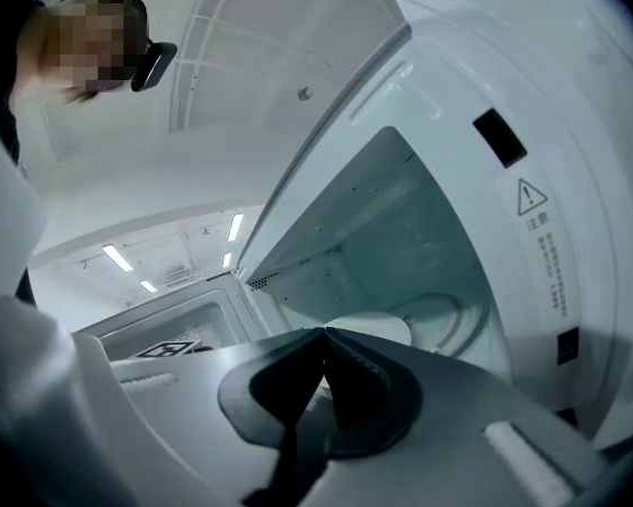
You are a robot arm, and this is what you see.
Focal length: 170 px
Estimate how far from the lens point (257, 149) is. Roughly is fine. Roughly 2168 millimeters
Estimate how far from the lens point (381, 254) is. Roughly is fine. Roughly 359 millimeters
Estimate how far from the lens point (233, 309) is. Roughly is fine. Roughly 245 millimeters
Estimate how far from the lens point (397, 248) is. Roughly is fine. Roughly 326 millimeters
